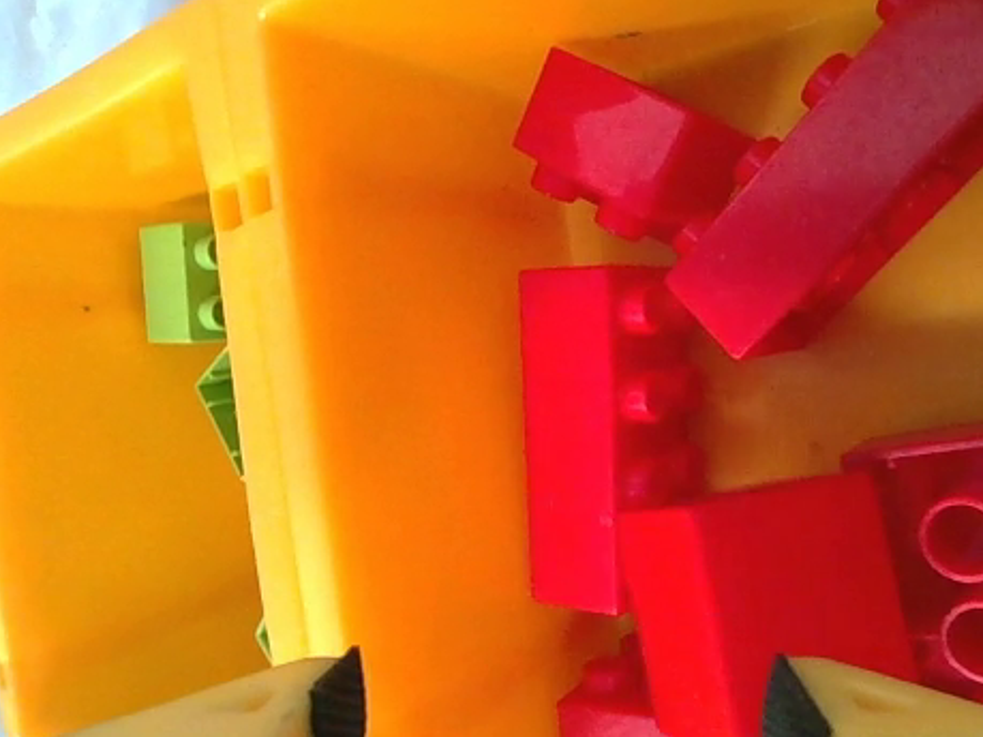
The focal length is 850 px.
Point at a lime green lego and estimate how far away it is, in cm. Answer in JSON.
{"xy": [183, 303], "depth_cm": 22.0}
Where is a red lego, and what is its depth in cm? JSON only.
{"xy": [964, 61], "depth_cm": 11.5}
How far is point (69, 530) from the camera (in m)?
0.211
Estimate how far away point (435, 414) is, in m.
0.147
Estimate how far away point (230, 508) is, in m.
0.248
